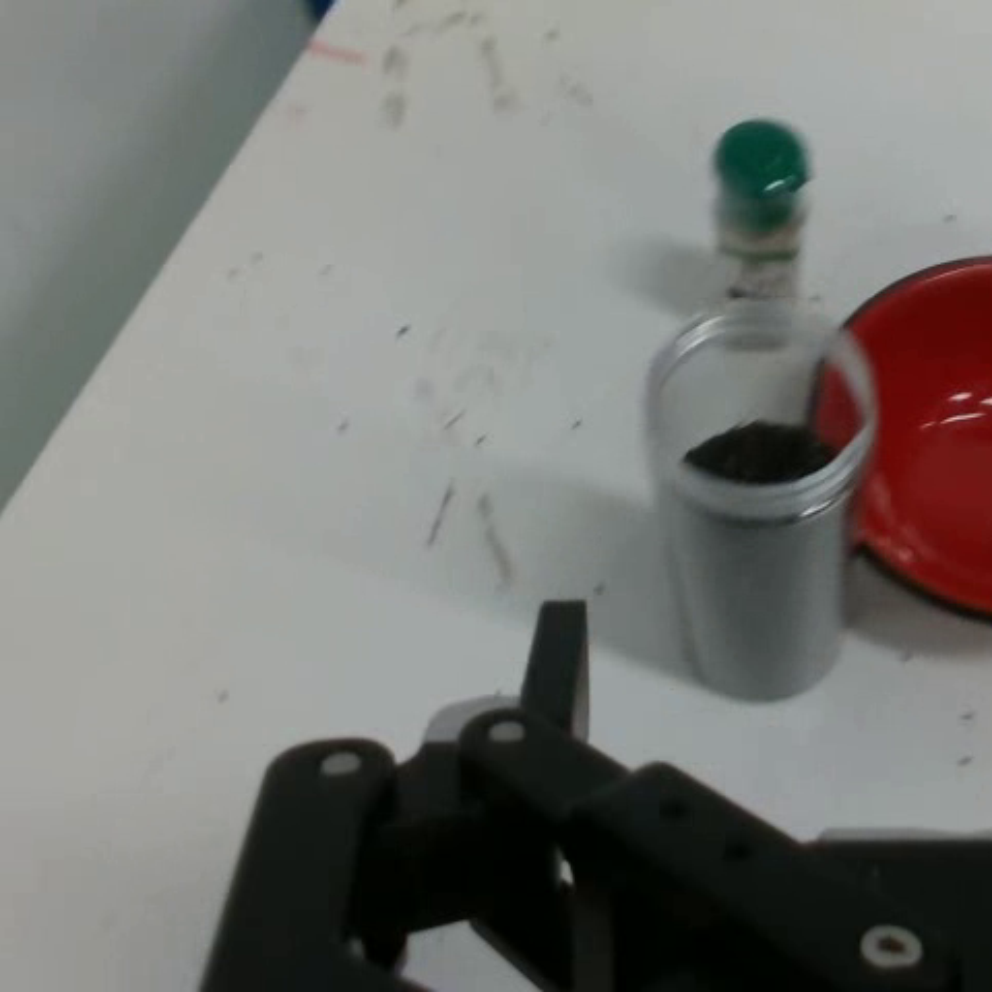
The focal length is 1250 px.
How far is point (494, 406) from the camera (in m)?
0.548
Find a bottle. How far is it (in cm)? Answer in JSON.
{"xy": [763, 170], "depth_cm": 46.3}
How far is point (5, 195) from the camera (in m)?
0.606
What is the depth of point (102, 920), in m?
0.463
